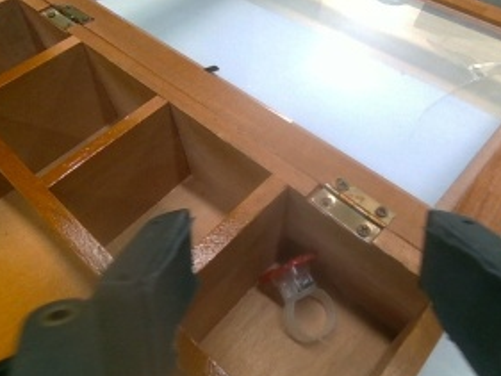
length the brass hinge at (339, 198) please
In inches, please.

Approximately 1.0 in

